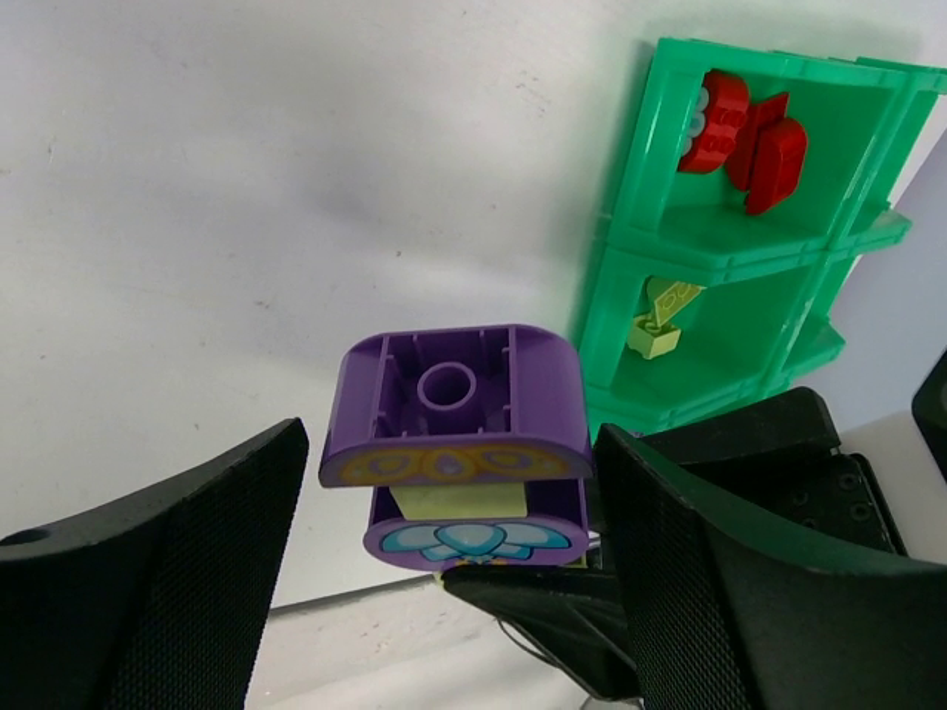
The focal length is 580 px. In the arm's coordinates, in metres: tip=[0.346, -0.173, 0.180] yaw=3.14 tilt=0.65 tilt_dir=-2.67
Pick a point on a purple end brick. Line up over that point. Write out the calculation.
Purple end brick: at (444, 388)
Going straight down, the gripper lands at: (256, 222)
Error right in the picture ≈ -0.006 m (measured in the arm's xy plane; from this camera angle, the point appears right of the landing spot)
Error up in the picture ≈ 0.021 m (measured in the arm's xy plane; from this camera angle, the point appears below the landing spot)
Picture right, in the arm's axes = (cos(yaw), sin(yaw)) = (cos(3.14), sin(3.14)) = (-1.000, 0.002)
Picture up, in the arm's axes = (-sin(yaw), cos(yaw)) = (-0.002, -1.000)
Move = error right * picture right + error up * picture up = -0.006 * (-1.000, 0.002) + 0.021 * (-0.002, -1.000) = (0.006, -0.021) m
New position = tip + move = (0.346, -0.173) + (0.006, -0.021) = (0.352, -0.194) m
Distance to move = sqrt(0.006^2 + (-0.021)^2) = 0.022 m
Lined up before moving (within 0.02 m)? 0.022 >= 0.02, so no
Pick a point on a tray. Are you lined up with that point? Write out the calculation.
Tray: at (696, 237)
Going straight down, the gripper lands at: (256, 222)
Error right in the picture ≈ 0.260 m
Error up in the picture ≈ -0.049 m
Picture right, in the arm's axes = (cos(yaw), sin(yaw)) = (cos(3.14), sin(3.14)) = (-1.000, 0.002)
Picture up, in the arm's axes = (-sin(yaw), cos(yaw)) = (-0.002, -1.000)
Move = error right * picture right + error up * picture up = 0.260 * (-1.000, 0.002) + (-0.049) * (-0.002, -1.000) = (-0.260, 0.050) m
New position = tip + move = (0.346, -0.173) + (-0.260, 0.050) = (0.086, -0.123) m
Distance to move = sqrt((-0.260)^2 + 0.050^2) = 0.265 m
Lined up (within 0.02 m)? 0.265 >= 0.02, so no
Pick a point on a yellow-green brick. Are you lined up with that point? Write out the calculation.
Yellow-green brick: at (659, 333)
Going straight down, the gripper lands at: (256, 222)
Error right in the picture ≈ 0.276 m
Error up in the picture ≈ -0.141 m
Picture right, in the arm's axes = (cos(yaw), sin(yaw)) = (cos(3.14), sin(3.14)) = (-1.000, 0.002)
Picture up, in the arm's axes = (-sin(yaw), cos(yaw)) = (-0.002, -1.000)
Move = error right * picture right + error up * picture up = 0.276 * (-1.000, 0.002) + (-0.141) * (-0.002, -1.000) = (-0.276, 0.142) m
New position = tip + move = (0.346, -0.173) + (-0.276, 0.142) = (0.070, -0.031) m
Distance to move = sqrt((-0.276)^2 + 0.142^2) = 0.310 m
Lined up (within 0.02 m)? 0.310 >= 0.02, so no
